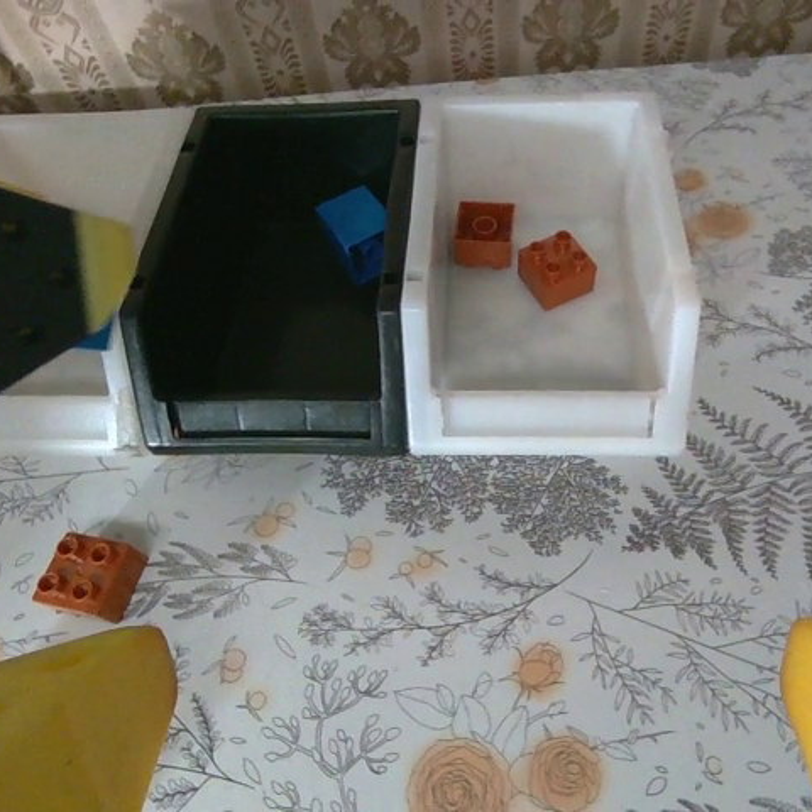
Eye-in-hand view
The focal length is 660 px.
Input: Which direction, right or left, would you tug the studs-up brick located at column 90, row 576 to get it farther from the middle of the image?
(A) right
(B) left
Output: B
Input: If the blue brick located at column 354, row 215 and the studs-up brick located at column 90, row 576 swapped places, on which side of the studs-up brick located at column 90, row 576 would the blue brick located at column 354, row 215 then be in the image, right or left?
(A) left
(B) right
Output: A
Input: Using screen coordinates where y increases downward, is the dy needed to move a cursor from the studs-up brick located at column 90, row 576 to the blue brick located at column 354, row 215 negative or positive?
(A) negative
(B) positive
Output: A
